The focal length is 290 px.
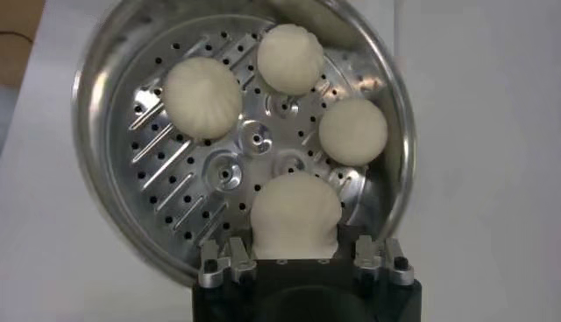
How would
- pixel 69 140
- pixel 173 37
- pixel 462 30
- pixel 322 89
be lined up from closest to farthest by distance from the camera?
pixel 173 37
pixel 322 89
pixel 69 140
pixel 462 30

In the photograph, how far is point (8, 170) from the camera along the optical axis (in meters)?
0.354

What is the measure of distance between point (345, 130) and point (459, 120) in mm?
279

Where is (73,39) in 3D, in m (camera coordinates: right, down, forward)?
(-0.295, -0.175, 0.404)

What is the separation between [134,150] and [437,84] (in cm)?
48.2

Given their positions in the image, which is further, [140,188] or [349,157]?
[349,157]

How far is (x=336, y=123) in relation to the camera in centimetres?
30.8

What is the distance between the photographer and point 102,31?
0.690ft

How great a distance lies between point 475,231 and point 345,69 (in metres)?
0.328

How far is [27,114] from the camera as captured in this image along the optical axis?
37.1cm

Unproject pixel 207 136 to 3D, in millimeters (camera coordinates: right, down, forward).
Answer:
(-73, -26, 278)

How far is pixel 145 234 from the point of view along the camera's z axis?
0.247 meters

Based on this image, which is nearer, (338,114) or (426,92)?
(338,114)

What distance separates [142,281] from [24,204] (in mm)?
170

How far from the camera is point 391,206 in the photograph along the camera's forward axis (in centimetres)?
27.3

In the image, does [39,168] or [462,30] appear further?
[462,30]

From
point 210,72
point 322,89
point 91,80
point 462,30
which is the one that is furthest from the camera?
point 462,30

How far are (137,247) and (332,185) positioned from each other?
0.204 metres

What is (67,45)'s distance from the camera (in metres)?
0.400

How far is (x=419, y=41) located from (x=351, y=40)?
31.7 centimetres

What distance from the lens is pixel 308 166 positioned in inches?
12.78

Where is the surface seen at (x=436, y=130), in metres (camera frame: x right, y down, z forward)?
(0.258, -0.057, 0.486)

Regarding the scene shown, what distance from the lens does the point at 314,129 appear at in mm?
333
